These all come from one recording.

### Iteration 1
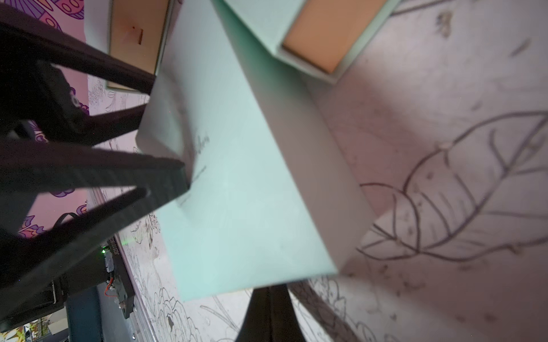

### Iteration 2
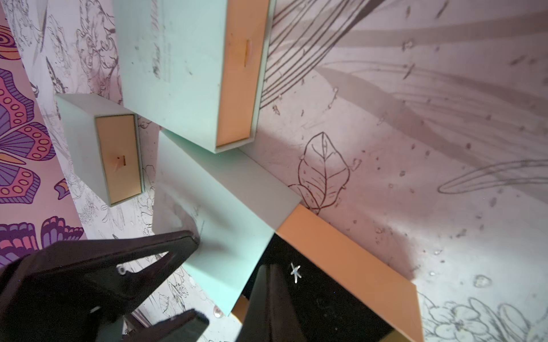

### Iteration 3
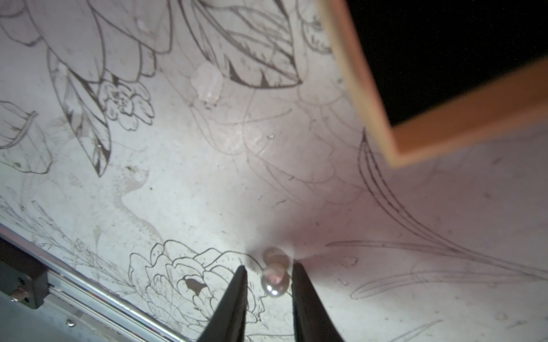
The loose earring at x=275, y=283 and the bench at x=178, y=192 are 6.3 centimetres apart.
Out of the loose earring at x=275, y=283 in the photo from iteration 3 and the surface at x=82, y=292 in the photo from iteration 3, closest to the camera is the loose earring at x=275, y=283 in the photo from iteration 3.
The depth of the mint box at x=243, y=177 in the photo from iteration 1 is 5.8 centimetres.
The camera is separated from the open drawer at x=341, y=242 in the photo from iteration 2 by 10.3 centimetres.
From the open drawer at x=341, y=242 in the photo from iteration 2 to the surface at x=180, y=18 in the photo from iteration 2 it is 12.9 centimetres.
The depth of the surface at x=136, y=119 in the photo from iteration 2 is 19.7 centimetres.
